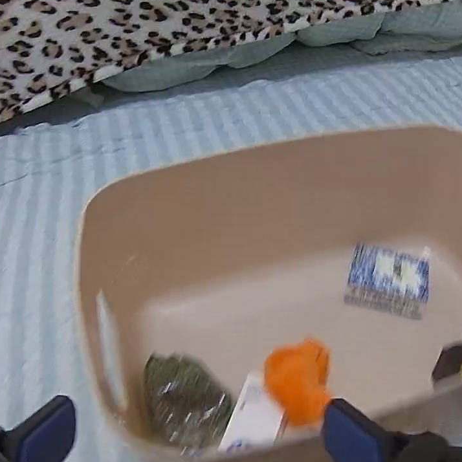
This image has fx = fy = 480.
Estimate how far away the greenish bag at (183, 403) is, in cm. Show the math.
Actual span ≈ 5.8 cm
Opposite edges: (142, 387), (229, 421)
Apparent span = √((229 - 142)² + (421 - 387)²) = 93 px
Distance from the camera = focal length · actual span / apparent span = 480 · 5.8 / 93 = 29.9 cm
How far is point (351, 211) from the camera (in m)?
0.362
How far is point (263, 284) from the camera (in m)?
0.377
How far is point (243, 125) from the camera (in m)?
0.551
